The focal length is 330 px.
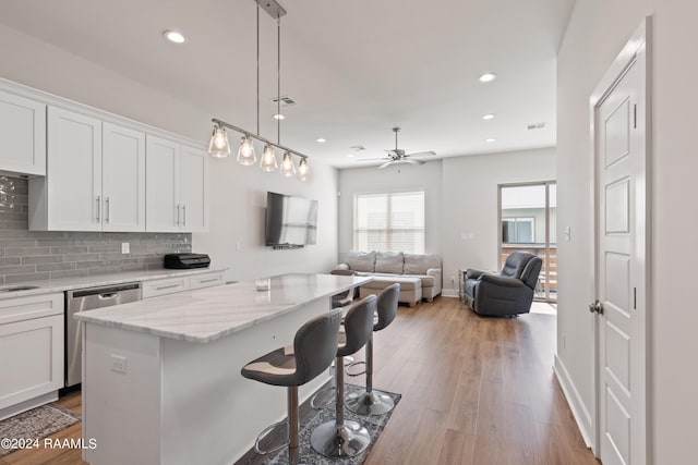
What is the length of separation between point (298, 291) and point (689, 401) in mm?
1946

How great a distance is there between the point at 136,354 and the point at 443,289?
632 cm

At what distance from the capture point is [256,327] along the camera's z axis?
216cm

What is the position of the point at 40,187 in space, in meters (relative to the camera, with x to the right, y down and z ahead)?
(-2.52, -0.37, 2.71)

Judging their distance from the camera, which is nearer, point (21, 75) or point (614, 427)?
point (614, 427)

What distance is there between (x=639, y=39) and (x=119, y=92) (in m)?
4.13

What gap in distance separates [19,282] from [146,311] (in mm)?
1925

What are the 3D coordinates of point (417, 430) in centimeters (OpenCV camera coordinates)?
(46, 134, 224)

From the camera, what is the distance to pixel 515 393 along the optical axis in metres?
2.76

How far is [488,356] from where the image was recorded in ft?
11.8

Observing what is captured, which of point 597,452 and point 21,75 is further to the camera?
point 21,75

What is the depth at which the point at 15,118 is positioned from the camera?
2.48 meters

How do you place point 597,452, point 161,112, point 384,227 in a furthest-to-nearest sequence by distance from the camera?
point 384,227
point 161,112
point 597,452

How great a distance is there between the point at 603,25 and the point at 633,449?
210cm

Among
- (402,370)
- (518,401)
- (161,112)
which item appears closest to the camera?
(518,401)

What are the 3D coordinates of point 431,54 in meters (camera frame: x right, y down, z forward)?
(0.75, -1.63, 3.04)

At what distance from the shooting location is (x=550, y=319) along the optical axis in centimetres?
519

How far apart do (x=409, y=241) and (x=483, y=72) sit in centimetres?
456

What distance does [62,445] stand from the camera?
206cm

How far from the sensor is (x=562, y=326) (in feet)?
9.73

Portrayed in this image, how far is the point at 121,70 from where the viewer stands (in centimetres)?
329

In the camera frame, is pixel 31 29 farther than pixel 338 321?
Yes

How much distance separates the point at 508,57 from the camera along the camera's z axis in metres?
3.08
